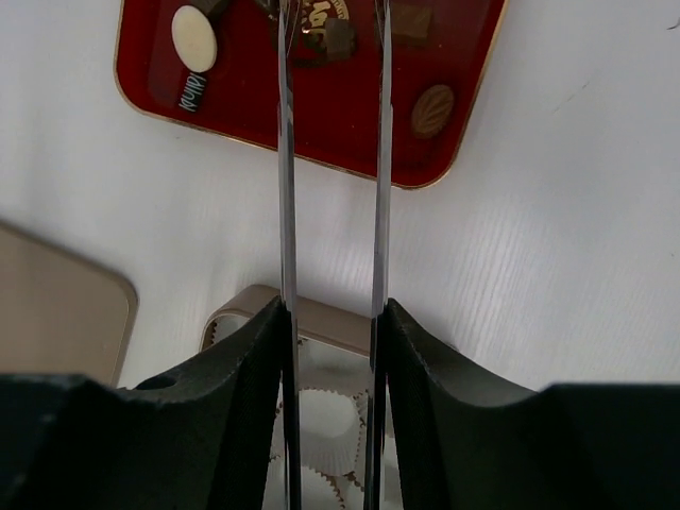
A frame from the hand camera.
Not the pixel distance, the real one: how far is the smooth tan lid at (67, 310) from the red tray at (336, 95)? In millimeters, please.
285

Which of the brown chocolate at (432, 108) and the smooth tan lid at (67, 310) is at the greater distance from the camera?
smooth tan lid

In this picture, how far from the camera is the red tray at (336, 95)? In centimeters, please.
28.2

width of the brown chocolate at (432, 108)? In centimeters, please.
2.3

